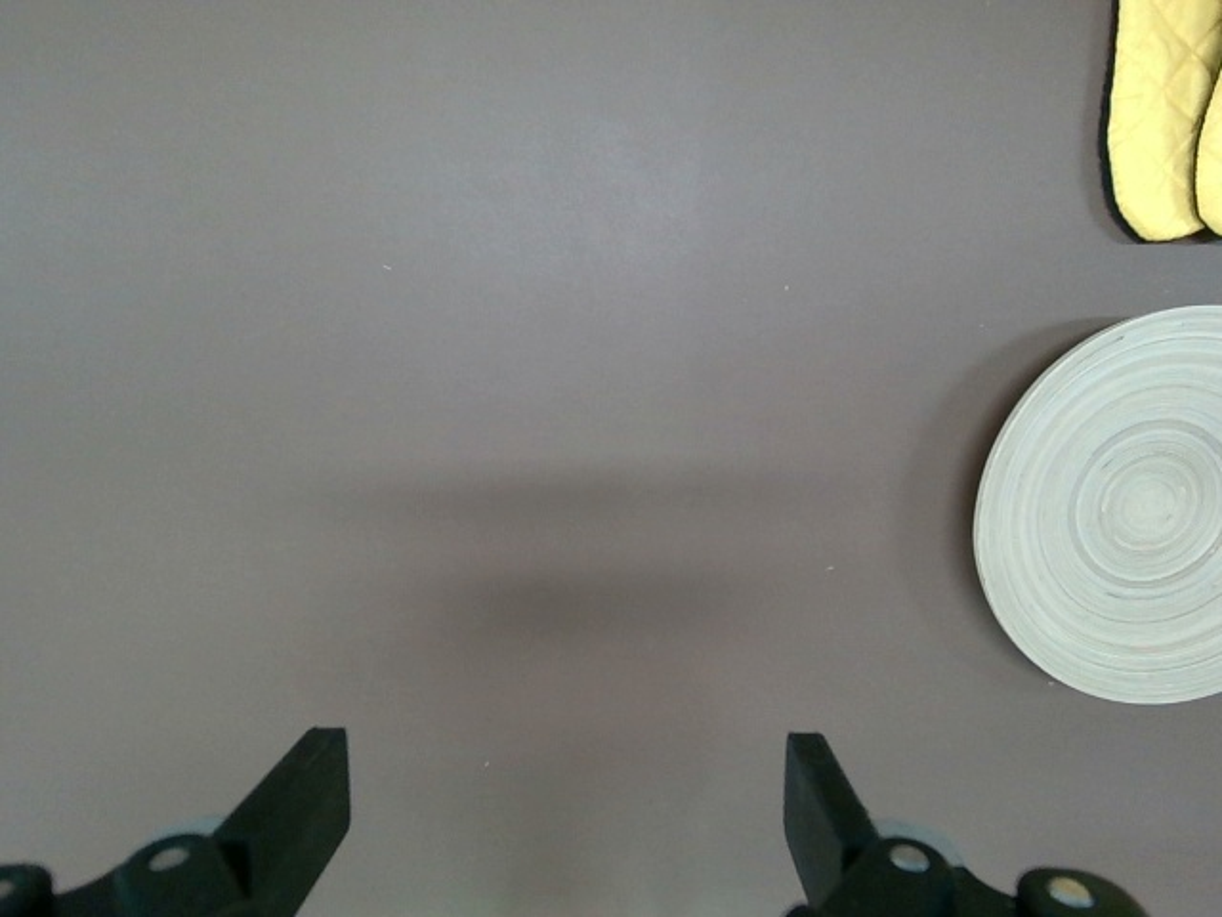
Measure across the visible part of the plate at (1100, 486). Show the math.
True size ≈ 27.1 cm
Edge pixels: (1097, 335), (1097, 694)
Size in pixels = 694 - 335 = 359 px
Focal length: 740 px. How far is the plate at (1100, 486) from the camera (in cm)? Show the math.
Distance from the camera = focal length × true size / size in pixels = 740 × 27.1 / 359 = 55.9 cm
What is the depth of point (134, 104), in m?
0.49
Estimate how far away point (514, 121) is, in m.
0.50
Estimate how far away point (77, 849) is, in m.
0.59
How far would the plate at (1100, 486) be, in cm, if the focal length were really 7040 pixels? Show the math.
Distance from the camera = focal length × true size / size in pixels = 7040 × 27.1 / 359 = 531.4 cm
